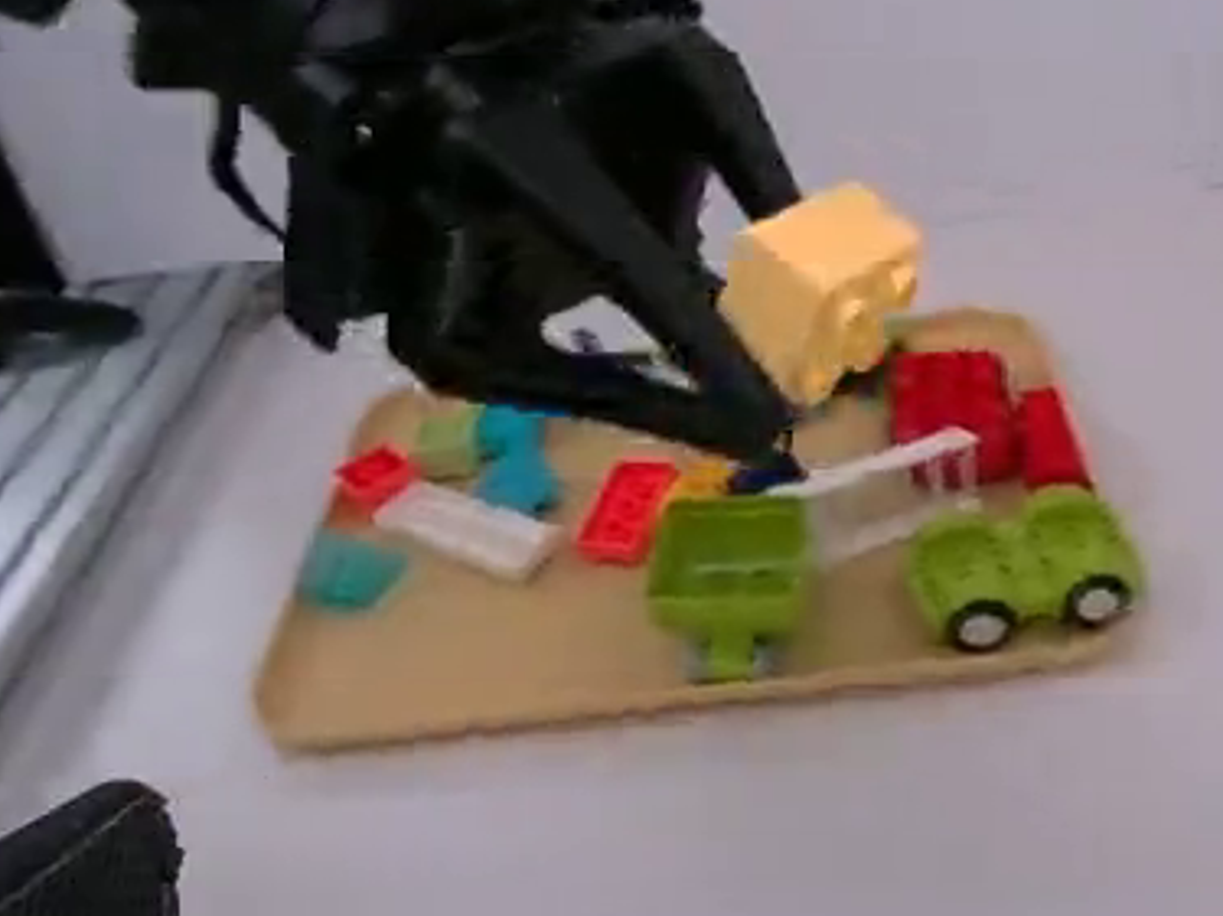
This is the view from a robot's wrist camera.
<question>Do you know how wide the pale yellow block at (820, 275) is?
A: 8.8 cm B: 5.8 cm C: 2.6 cm D: 3.9 cm</question>
<answer>D: 3.9 cm</answer>
<question>Does the wooden tray at (464, 650) or the pale yellow block at (820, 275) sit farther from the camera?
A: the pale yellow block B: the wooden tray</question>
<answer>B: the wooden tray</answer>
